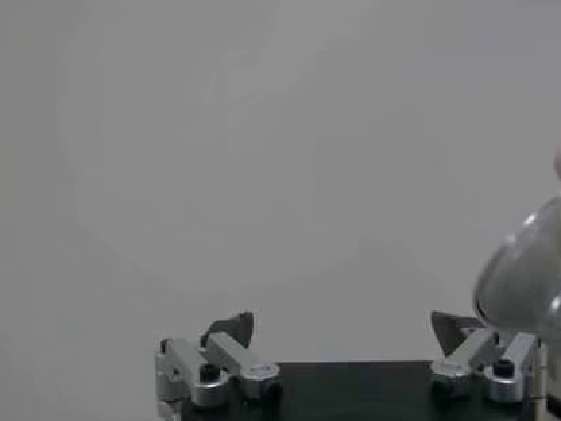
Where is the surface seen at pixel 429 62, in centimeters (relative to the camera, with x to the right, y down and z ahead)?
(20.6, -20.3, 59.5)

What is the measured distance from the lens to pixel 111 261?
677 millimetres

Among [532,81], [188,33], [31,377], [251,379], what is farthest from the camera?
[31,377]

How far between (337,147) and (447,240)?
19.9 cm

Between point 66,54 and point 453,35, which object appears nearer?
point 453,35

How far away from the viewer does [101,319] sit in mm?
682

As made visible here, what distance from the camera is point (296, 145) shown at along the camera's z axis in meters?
0.627

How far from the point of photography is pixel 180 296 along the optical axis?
0.661 m

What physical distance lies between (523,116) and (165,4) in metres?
0.526

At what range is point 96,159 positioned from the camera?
2.213 ft

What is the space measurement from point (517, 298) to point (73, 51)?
0.663m

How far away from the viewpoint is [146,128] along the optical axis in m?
0.660

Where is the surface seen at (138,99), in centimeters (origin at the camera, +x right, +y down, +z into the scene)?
(-20.3, -16.0, 65.9)

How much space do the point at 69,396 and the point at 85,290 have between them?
6.48 inches

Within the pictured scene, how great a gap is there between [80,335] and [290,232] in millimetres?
356

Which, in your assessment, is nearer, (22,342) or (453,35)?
(453,35)

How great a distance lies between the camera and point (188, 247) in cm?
65.7

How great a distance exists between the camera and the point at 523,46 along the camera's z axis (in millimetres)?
574

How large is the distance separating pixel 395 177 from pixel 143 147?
0.365 m

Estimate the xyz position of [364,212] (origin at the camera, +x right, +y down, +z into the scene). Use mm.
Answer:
(119, 3, 613)

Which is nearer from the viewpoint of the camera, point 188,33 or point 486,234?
point 486,234

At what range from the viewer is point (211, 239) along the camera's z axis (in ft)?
2.134

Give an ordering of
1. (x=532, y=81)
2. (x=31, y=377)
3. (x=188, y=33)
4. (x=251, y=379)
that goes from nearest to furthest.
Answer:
(x=251, y=379), (x=532, y=81), (x=188, y=33), (x=31, y=377)
